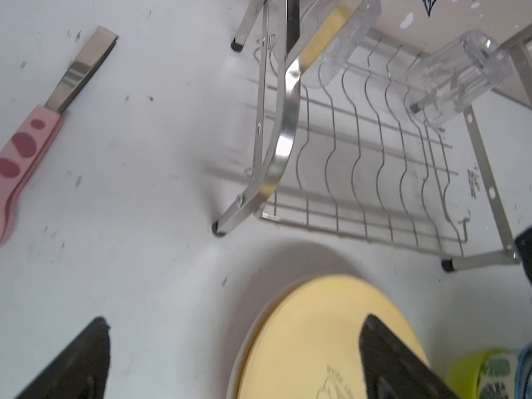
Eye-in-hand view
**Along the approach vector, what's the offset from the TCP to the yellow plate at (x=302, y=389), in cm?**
7.9

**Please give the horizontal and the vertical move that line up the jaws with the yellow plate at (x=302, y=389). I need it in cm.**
5.8 right; 18.3 down

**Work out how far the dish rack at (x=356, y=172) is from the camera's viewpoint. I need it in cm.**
39.2

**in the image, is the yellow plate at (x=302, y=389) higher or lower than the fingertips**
lower

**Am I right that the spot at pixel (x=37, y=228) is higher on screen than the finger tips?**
yes

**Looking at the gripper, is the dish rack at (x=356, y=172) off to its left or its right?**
right

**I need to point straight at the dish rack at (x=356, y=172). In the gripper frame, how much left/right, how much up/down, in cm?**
16.3 right; 10.6 down

